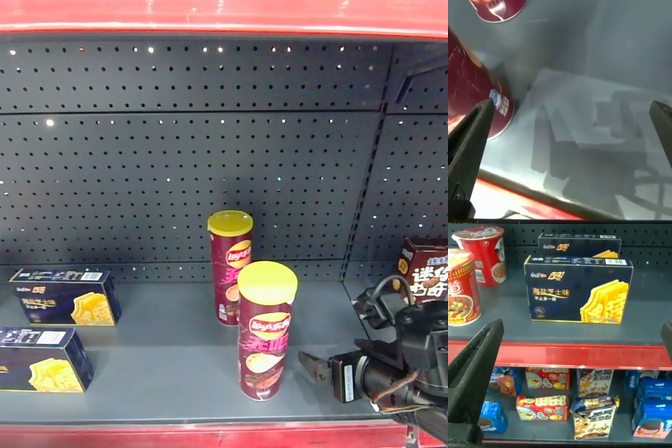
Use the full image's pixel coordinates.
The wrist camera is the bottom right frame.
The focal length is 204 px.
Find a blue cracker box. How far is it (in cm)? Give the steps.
Pixel: (579, 289)
Opposite edges: (526, 287), (628, 292)
Apparent span = sqrt((628 - 526)**2 + (292 - 287)**2) = 102 px
Real span ~ 15.3 cm
Distance = focal length * real span / apparent span = 204 * 15.3 / 102 = 30.6 cm
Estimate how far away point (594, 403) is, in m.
0.53
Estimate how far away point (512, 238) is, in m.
0.49
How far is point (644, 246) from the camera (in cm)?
49.7
